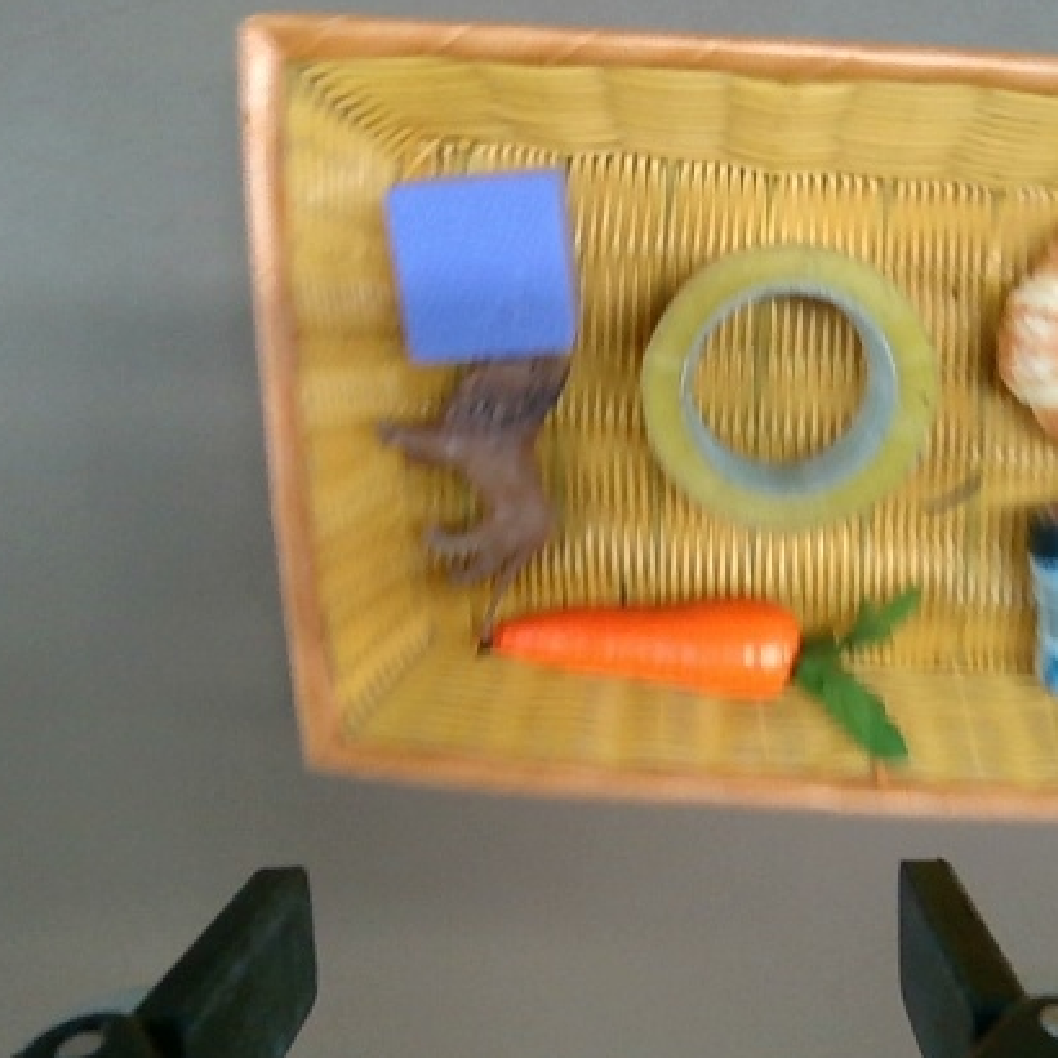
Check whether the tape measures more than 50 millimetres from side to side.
Yes
